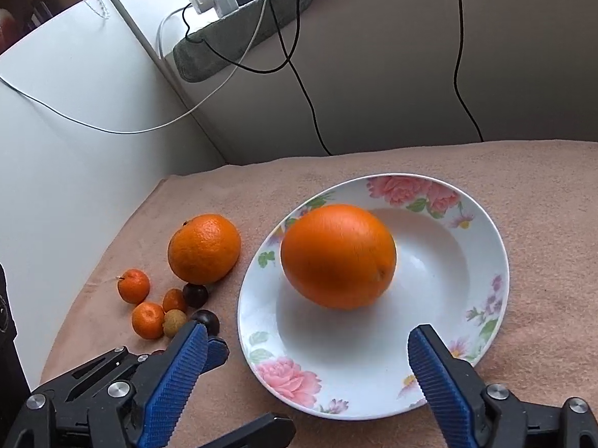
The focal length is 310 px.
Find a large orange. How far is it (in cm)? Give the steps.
Position in the image: (338, 252)
Edges: (280, 251), (395, 261)
Size in the image = √((395 - 280)² + (261 - 251)²) = 115 px
Physical size ≈ 6.7 cm
Depth = focal length · physical size / size in the image = 310 · 6.7 / 115 = 18.1 cm
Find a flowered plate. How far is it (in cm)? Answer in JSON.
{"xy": [335, 364], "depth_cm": 17.9}
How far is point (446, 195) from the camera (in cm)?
19.7
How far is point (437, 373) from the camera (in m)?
0.082
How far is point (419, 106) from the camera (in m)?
0.373
